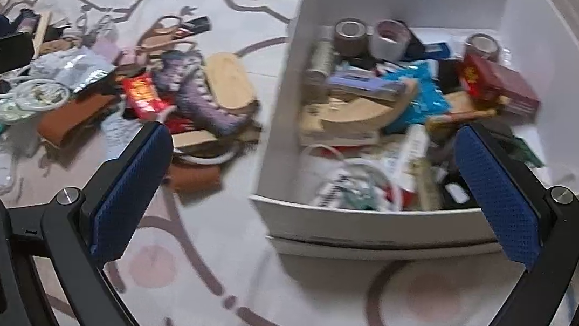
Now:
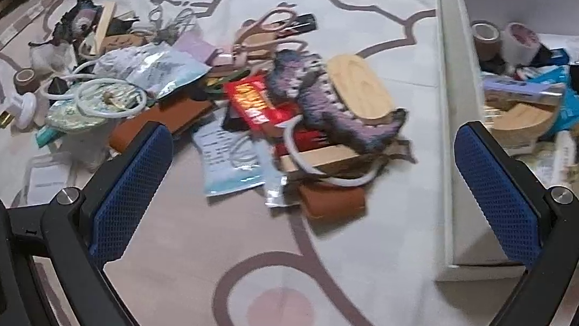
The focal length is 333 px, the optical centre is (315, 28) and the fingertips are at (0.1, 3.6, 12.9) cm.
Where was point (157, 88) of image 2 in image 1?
[76, 85]
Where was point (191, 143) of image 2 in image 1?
[99, 129]
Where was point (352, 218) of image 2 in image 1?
[211, 191]
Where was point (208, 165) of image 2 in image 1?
[108, 146]
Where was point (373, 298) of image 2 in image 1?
[222, 260]
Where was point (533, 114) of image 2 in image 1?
[368, 108]
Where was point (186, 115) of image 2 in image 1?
[96, 106]
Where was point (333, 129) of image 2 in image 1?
[195, 117]
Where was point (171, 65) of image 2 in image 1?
[86, 65]
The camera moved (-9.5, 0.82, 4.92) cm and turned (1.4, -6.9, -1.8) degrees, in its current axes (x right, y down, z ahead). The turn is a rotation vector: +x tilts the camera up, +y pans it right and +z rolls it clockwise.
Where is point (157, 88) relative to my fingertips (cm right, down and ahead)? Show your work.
Same point in image 1: (76, 85)
Lens distortion: too large to triangulate
Depth ≈ 31.7 cm
Right of the camera ≈ -16.6 cm
Down from the camera ≈ 6.4 cm
Offset = (right, down, depth) - fingertips = (-16.6, 6.4, 31.7) - (0.1, 3.6, 12.9) = (-16.7, 2.8, 18.8) cm
Is that point where the fingertips would close? no
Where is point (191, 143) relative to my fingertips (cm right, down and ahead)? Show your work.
Same point in image 1: (99, 129)
Lens distortion: too large to triangulate
Depth ≈ 29.0 cm
Right of the camera ≈ -11.9 cm
Down from the camera ≈ 11.1 cm
Offset = (right, down, depth) - fingertips = (-11.9, 11.1, 29.0) - (0.1, 3.6, 12.9) = (-12.0, 7.5, 16.1) cm
Is that point where the fingertips would close? no
